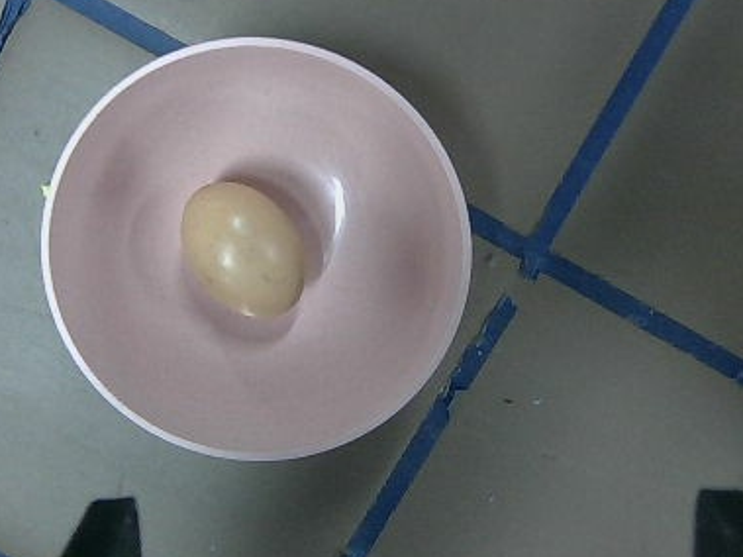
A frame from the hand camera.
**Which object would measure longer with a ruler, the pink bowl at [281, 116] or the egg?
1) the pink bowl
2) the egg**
1

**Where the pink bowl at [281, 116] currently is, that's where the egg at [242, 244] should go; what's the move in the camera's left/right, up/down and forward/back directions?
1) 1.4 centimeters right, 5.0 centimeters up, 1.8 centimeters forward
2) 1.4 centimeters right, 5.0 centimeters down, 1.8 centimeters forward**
1

